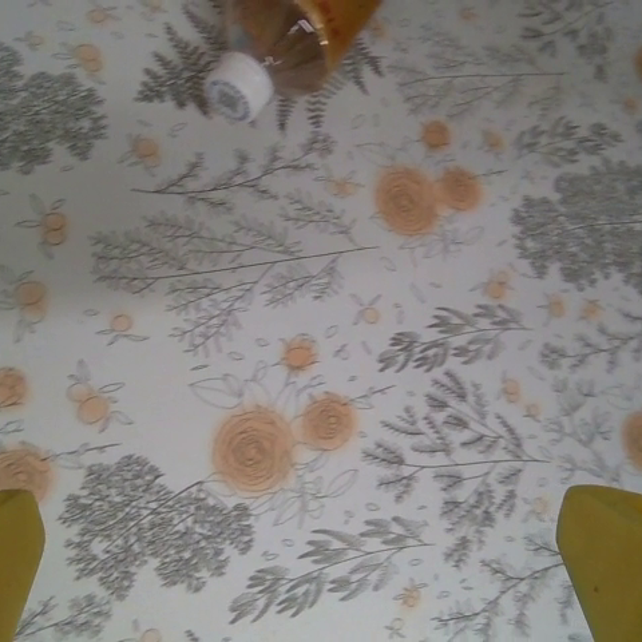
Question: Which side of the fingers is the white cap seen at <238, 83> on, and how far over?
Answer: I'd say 2.7 centimetres left.

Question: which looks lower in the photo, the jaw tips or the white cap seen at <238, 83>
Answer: The jaw tips are lower in the photo.

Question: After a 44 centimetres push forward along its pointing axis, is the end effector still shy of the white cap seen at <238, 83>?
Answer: no

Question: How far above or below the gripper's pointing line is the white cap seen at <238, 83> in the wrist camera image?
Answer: Around 6.6 centimetres up, I think.

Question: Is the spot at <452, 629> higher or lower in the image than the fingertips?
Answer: The spot at <452, 629> is lower in the image.

